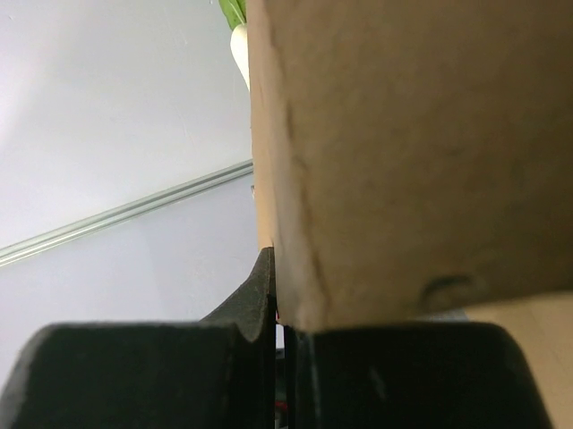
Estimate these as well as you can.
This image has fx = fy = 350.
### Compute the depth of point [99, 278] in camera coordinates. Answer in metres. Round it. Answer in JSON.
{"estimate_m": 0.82}

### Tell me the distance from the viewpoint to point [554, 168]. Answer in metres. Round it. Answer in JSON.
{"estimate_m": 0.05}

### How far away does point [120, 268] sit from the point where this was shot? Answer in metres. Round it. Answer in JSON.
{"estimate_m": 0.83}

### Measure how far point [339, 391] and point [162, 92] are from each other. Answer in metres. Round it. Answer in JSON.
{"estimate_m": 0.65}

